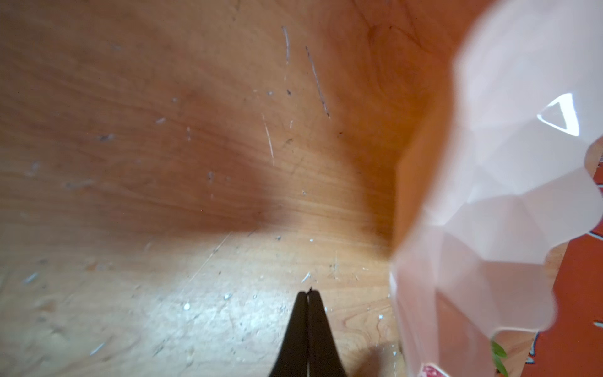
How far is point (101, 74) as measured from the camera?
72 mm

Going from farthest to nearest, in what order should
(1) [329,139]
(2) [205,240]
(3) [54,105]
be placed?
1. (1) [329,139]
2. (2) [205,240]
3. (3) [54,105]

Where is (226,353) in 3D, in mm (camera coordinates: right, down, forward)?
(-43, 87, 115)

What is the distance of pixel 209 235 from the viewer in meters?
0.099

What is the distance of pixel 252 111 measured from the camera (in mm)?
98

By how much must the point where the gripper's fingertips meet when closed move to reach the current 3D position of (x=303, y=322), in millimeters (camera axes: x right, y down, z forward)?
(-1, -5, -22)

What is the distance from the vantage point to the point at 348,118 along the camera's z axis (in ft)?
0.406

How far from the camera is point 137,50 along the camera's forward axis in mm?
75

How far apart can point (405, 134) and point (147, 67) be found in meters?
0.147

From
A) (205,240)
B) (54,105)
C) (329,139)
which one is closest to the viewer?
(54,105)

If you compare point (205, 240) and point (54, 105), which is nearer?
point (54, 105)

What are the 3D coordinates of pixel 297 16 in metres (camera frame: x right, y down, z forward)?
(-0.003, -0.073, 0.099)

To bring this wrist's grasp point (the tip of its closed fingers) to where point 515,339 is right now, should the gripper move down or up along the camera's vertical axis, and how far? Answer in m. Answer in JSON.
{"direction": "down", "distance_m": 0.248}

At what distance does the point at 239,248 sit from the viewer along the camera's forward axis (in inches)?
4.22

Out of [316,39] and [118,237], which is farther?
[316,39]

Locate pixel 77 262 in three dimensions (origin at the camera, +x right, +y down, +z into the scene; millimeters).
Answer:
(-85, 28, 79)

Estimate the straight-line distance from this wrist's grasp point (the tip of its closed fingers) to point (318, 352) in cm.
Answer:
3.4

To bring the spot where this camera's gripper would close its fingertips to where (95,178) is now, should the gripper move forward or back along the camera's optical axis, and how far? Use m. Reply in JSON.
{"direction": "back", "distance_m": 0.019}

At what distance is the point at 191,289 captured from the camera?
10.0 centimetres

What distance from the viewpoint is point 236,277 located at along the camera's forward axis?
109 millimetres

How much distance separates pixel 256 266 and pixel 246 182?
4.4 cm

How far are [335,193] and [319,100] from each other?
0.168 ft

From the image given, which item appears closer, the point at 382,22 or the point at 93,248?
the point at 93,248

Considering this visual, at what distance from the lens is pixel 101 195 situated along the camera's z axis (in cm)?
7.8

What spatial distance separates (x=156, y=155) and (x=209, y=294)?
66 mm

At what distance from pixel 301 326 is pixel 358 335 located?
0.127m
